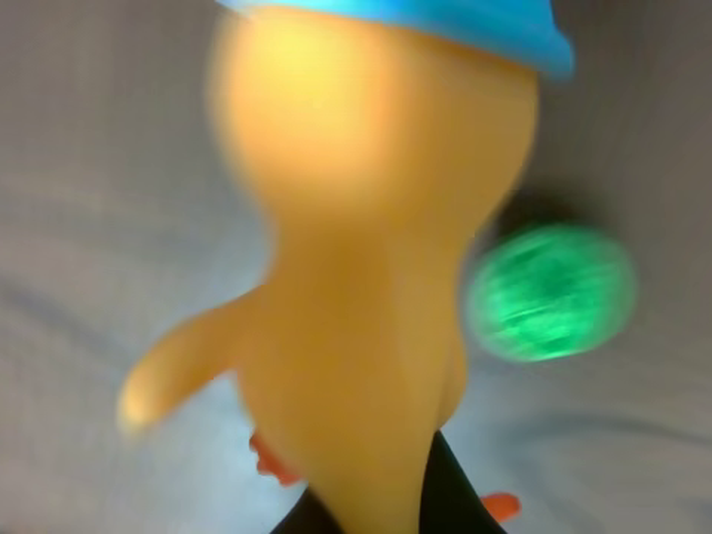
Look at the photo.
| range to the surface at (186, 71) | 21.0 cm |
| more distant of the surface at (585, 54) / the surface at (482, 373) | the surface at (482, 373) |
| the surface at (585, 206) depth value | 20.6 cm |
